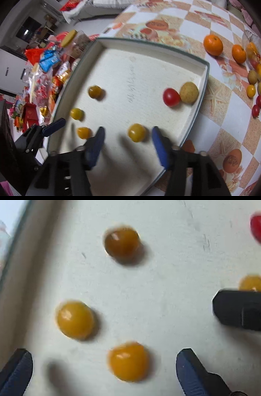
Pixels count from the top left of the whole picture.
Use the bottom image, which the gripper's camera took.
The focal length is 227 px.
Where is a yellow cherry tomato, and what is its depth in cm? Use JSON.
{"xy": [129, 361], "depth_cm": 11.5}
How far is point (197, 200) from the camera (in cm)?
16.7
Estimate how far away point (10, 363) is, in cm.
9.3
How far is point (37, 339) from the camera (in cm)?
13.8
